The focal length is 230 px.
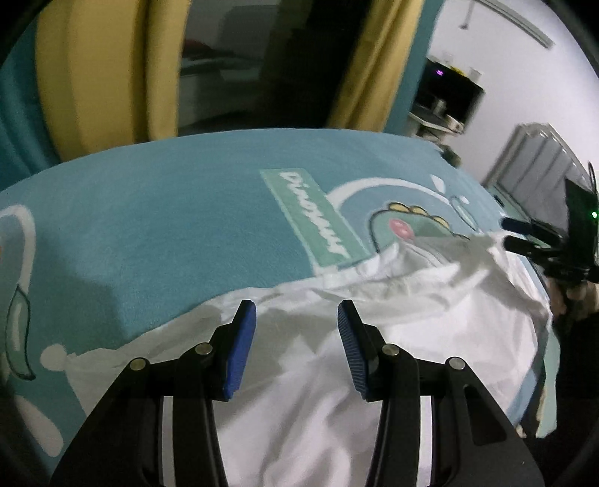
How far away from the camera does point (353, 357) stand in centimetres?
8.4

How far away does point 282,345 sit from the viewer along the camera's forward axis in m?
0.14

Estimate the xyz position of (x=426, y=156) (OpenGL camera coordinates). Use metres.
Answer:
(0.309, 0.209, -0.458)

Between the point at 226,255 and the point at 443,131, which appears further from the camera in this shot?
the point at 443,131

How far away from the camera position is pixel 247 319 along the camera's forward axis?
10.1cm

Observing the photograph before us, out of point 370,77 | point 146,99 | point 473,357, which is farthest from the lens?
point 370,77

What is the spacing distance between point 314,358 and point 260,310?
0.166 ft

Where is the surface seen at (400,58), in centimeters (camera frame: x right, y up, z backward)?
(37.3, 66.4, -56.0)

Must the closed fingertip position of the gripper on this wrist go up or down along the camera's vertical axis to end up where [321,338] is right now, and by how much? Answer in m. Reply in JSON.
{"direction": "down", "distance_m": 0.026}

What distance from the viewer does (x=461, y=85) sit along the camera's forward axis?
1.00 metres

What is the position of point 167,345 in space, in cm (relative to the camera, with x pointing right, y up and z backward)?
(-8.5, -6.6, -12.5)

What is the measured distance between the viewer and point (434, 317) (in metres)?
0.16

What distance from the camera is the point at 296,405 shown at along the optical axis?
0.366 feet

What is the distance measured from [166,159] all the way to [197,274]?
0.18 meters

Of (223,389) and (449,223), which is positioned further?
(449,223)

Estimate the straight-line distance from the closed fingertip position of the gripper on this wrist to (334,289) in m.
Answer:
0.06

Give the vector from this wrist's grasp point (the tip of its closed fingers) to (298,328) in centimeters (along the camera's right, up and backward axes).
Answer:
(0.1, -2.1, -1.5)

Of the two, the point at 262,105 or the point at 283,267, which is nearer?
the point at 283,267

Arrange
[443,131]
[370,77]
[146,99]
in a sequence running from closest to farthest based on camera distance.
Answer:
[146,99]
[370,77]
[443,131]

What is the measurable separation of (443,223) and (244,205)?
0.938ft

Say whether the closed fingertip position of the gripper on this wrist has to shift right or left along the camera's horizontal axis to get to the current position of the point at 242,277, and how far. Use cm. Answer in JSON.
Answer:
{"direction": "left", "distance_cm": 4.3}

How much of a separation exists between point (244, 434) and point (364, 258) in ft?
0.60

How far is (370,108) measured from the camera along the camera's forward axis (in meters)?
0.71

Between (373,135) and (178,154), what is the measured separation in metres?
0.39

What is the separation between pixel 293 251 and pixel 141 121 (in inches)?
13.47

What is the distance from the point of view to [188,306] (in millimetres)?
151

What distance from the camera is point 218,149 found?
287 millimetres
